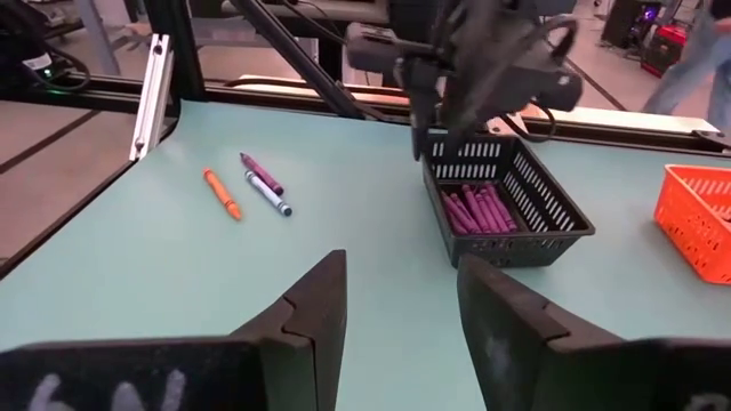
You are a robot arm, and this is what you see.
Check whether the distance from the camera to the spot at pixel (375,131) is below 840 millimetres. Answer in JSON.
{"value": true}

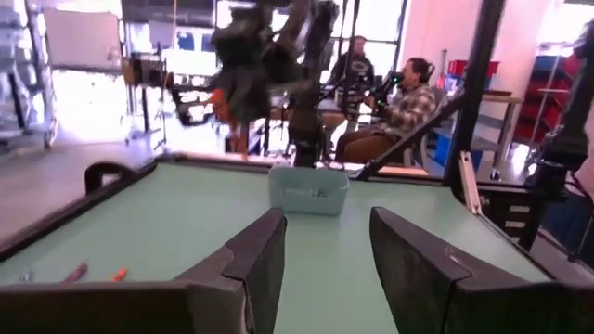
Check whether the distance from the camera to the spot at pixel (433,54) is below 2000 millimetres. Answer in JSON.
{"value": false}

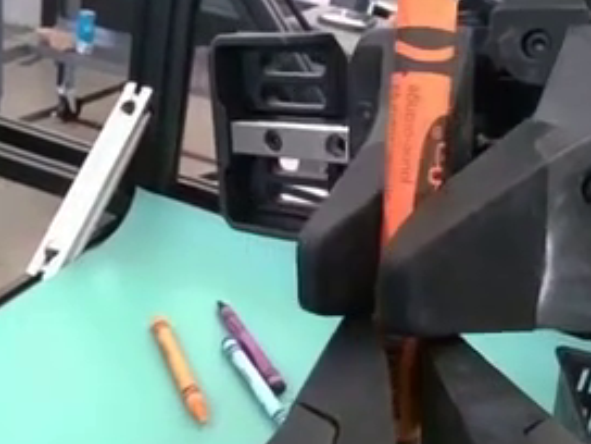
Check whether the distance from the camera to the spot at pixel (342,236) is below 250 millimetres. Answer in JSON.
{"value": true}

